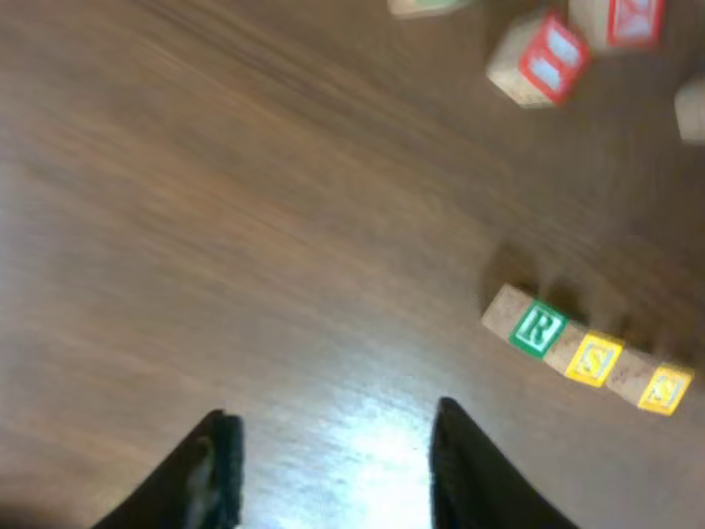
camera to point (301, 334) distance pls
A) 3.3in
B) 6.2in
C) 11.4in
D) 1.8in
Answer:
C) 11.4in
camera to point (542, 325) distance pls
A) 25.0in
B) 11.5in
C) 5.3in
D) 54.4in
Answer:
B) 11.5in
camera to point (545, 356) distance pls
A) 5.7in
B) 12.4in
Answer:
B) 12.4in
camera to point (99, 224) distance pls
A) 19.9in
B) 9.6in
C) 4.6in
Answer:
B) 9.6in
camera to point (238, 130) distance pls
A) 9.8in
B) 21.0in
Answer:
A) 9.8in
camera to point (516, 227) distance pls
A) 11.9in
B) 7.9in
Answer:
A) 11.9in
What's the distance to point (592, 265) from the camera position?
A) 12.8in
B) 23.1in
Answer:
A) 12.8in
